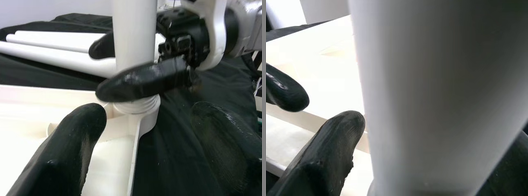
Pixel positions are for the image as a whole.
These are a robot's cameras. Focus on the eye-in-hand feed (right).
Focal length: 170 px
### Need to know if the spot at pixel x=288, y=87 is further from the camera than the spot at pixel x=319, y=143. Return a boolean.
true

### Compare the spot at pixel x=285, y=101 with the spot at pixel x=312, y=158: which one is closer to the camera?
the spot at pixel x=312, y=158

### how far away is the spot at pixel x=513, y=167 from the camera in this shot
6.1 cm

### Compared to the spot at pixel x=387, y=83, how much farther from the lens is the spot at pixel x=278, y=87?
5.3 cm

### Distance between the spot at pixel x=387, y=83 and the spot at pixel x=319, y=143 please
3.5 cm

